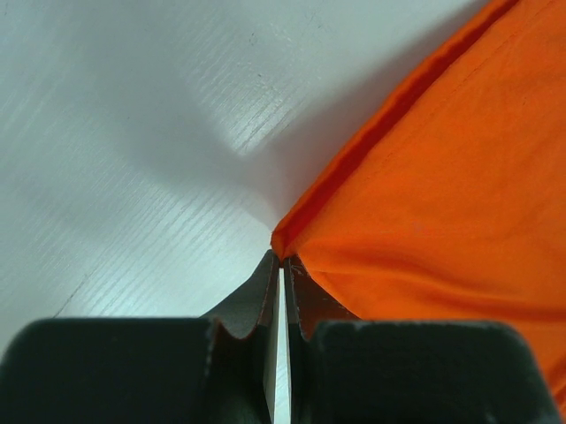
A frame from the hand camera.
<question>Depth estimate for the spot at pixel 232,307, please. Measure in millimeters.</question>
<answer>85 mm</answer>
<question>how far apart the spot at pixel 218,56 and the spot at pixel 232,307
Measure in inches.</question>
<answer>4.1 in</answer>
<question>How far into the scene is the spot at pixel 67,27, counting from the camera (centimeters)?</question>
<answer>12.2 cm</answer>
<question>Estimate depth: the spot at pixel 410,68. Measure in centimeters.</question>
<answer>16.0 cm</answer>
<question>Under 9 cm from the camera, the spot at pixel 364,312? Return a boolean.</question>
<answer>false</answer>
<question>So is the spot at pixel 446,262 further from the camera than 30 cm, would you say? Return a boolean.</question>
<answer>false</answer>
